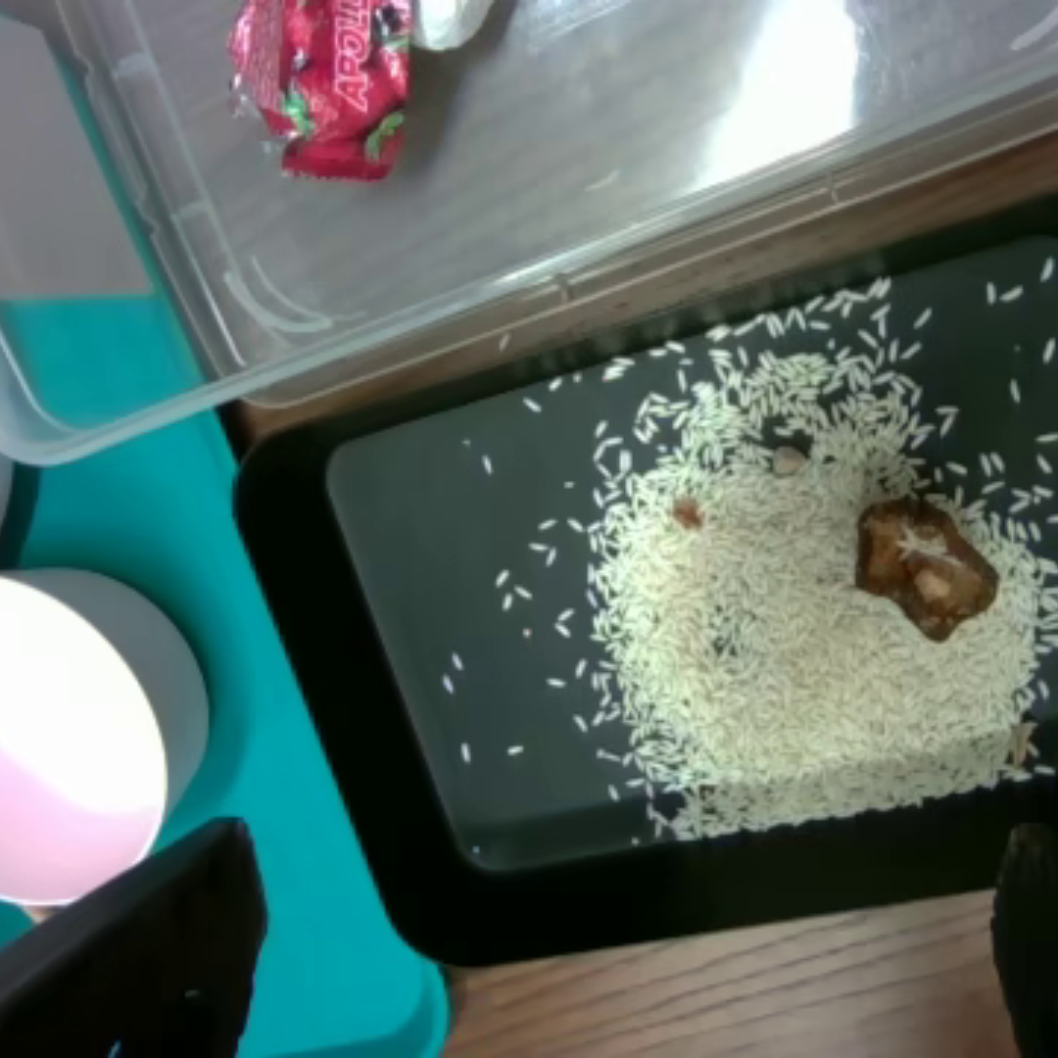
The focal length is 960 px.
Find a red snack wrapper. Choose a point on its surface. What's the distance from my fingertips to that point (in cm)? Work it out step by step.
Where the fingertips would meet: at (621, 875), depth ≈ 9.5 cm
Red snack wrapper: at (315, 48), depth ≈ 24.0 cm
Forward = object depth - fingertip depth = 24.0 - 9.5 = 14.5 cm
Right of the fingertips ≈ -7.8 cm
Down from the fingertips ≈ -15.6 cm
Total distance = √(forward² + right² + down²) = √(14.5² + (-7.8)² + (-15.6)²) = 22.7 cm
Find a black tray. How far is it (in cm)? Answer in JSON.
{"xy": [518, 880], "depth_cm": 34.6}
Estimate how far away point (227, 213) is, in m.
0.307
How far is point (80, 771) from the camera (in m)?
0.362
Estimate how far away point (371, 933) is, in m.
0.367
